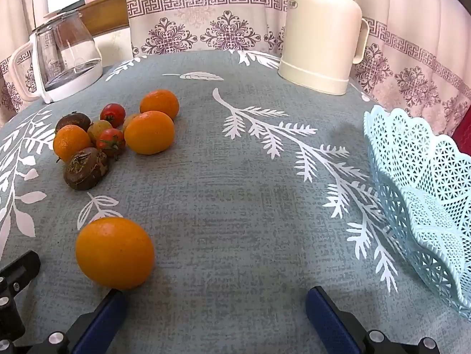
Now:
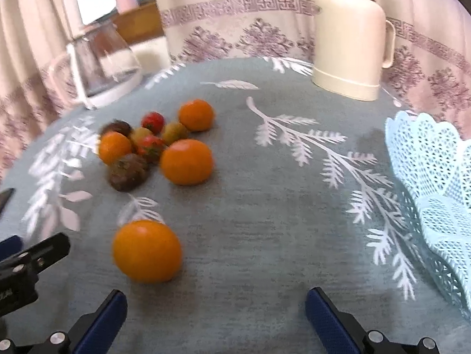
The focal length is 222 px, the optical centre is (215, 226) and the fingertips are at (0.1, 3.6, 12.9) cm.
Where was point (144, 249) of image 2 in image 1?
[114, 250]
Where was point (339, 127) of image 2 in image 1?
[309, 119]
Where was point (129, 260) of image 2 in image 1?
[97, 264]
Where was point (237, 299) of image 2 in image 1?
[218, 306]
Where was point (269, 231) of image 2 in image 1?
[245, 229]
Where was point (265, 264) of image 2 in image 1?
[243, 266]
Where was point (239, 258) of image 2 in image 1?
[214, 260]
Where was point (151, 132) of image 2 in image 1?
[111, 125]
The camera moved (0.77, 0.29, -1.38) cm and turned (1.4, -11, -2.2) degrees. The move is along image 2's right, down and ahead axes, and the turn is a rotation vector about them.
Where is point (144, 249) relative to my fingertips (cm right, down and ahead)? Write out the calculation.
In image 1: (114, 250)
Lens distortion: too large to triangulate
Depth ≈ 11.2 cm
Right of the camera = (x - centre x) * depth / focal length = (144 - 215) * 11.2 / 222 = -3.6 cm
Down from the camera = (y - centre y) * depth / focal length = (249 - 226) * 11.2 / 222 = 1.2 cm
Offset = (right, down, depth) - fingertips = (-3.6, 1.2, 11.2) - (0.1, 3.6, 12.9) = (-3.7, -2.4, -1.7) cm
Between the fingers? no
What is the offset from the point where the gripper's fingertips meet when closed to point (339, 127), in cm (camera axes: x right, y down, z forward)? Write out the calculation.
In image 1: (309, 119)
Lens distortion: too large to triangulate
Depth ≈ 20.0 cm
Right of the camera ≈ 13.8 cm
Down from the camera ≈ -11.1 cm
Offset = (right, down, depth) - fingertips = (13.8, -11.1, 20.0) - (0.1, 3.6, 12.9) = (13.7, -14.7, 7.1) cm
Between the fingers? no
